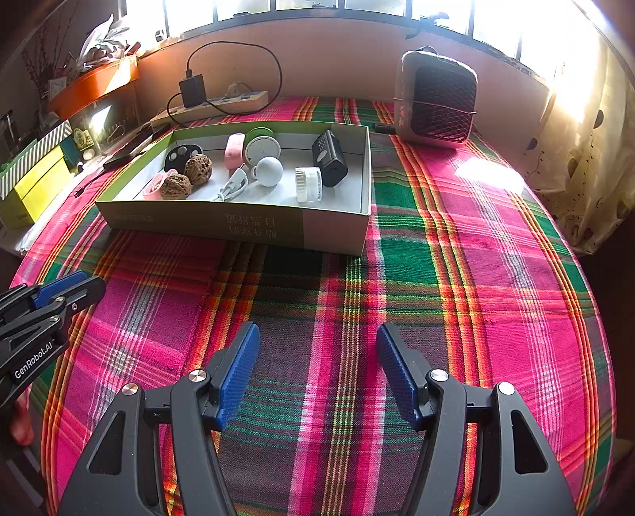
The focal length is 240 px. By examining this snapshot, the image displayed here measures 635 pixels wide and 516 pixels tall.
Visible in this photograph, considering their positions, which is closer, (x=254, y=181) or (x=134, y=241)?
(x=134, y=241)

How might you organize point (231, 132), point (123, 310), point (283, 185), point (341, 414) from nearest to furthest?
point (341, 414) < point (123, 310) < point (283, 185) < point (231, 132)

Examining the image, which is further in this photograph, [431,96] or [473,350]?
[431,96]

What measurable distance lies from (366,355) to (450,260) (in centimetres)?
9.3

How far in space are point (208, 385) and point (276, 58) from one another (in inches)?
22.62

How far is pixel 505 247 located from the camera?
164 millimetres

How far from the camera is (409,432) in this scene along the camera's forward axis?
0.299 ft

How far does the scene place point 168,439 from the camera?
0.276 ft

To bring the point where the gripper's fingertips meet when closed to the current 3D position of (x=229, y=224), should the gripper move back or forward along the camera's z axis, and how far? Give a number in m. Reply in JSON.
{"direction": "forward", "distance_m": 0.022}

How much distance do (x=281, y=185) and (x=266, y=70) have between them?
1.354 feet

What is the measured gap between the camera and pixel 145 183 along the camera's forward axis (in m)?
0.218

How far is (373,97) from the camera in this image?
42.8 centimetres

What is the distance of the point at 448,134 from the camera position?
0.255 metres

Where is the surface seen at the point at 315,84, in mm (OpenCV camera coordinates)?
(-1, -392, 422)

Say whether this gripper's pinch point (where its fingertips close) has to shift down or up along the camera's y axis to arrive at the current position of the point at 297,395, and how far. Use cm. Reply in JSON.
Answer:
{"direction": "down", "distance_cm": 2.5}

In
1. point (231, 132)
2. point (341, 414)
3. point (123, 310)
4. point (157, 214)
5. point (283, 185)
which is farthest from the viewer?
point (231, 132)

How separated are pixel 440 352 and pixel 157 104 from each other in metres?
0.752

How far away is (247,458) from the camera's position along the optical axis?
0.276 feet

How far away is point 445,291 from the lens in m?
0.140

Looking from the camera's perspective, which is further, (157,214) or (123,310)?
(157,214)

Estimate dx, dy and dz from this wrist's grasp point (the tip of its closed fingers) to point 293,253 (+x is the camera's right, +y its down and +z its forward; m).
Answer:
(-0.016, -0.045, 0.029)

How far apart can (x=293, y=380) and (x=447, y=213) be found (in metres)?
0.181

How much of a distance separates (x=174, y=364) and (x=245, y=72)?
570mm

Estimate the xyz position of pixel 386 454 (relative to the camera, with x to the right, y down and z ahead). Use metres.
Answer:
(0.033, 0.088, 0.085)

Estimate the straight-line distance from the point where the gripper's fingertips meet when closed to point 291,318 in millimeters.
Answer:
17

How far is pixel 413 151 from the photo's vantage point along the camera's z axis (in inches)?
10.45

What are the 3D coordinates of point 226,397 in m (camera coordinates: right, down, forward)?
(-0.029, 0.043, 0.067)
